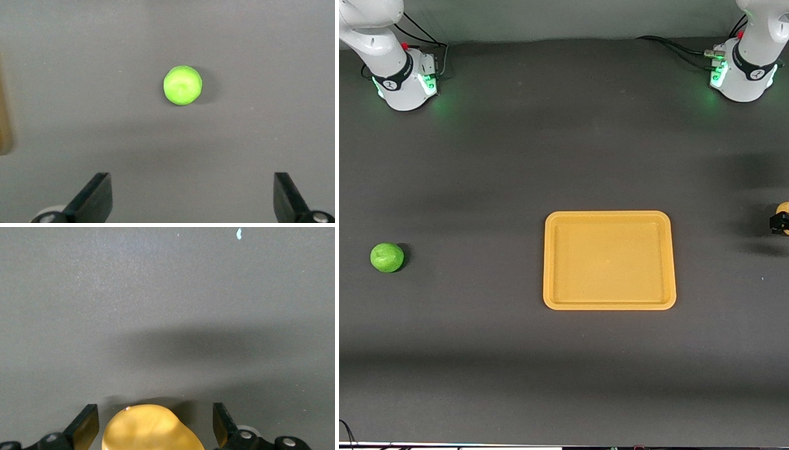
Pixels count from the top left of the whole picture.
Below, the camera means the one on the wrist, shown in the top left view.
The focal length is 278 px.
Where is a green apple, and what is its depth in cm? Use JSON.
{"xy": [183, 86], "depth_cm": 52.0}
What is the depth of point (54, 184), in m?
0.643
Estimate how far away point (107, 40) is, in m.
0.579
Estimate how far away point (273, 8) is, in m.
0.558
